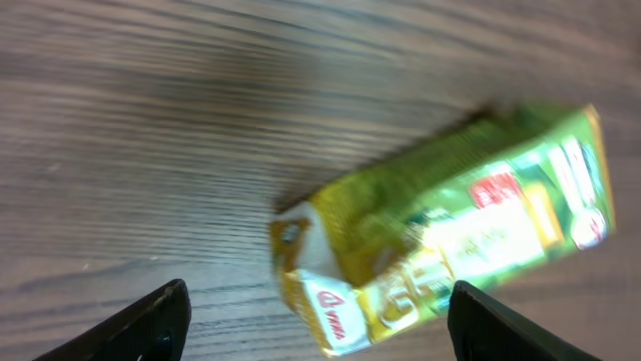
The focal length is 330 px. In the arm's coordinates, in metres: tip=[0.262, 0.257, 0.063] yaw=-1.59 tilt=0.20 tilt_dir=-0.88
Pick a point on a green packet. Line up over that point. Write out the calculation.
Green packet: at (486, 204)
Spot straight below the gripper: (299, 220)
Gap right in the image ≈ 0.071 m
Gap up in the image ≈ 0.014 m
Image right, in the arm's axes = (cos(yaw), sin(yaw)) = (cos(-1.59), sin(-1.59)) = (-0.019, -1.000)
Image up, in the arm's axes = (-sin(yaw), cos(yaw)) = (1.000, -0.019)
Move = gap right × image right + gap up × image up = 0.071 × (-0.019, -1.000) + 0.014 × (1.000, -0.019) = (0.013, -0.071) m
Target = tip + move = (0.262, 0.257) + (0.013, -0.071) = (0.275, 0.186) m
Length of the move = √(0.013² + (-0.071)²) = 0.072 m
Lined up already (within 0.02 m)? 0.072 ≥ 0.02, so no
